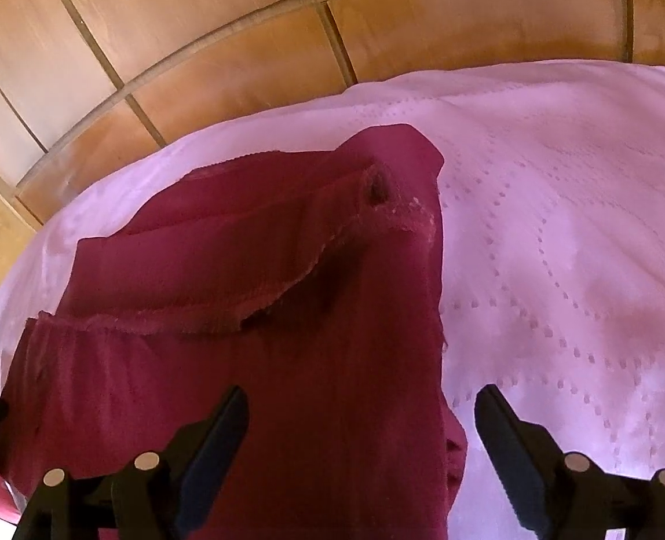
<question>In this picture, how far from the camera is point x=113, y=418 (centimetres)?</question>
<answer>17.1 cm</answer>
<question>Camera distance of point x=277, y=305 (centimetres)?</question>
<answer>16.5 cm</answer>
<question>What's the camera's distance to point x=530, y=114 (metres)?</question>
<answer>0.249 m</answer>
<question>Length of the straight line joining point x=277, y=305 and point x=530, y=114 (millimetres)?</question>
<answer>257 mm</answer>
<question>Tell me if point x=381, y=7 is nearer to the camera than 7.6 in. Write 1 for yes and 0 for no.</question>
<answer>0</answer>
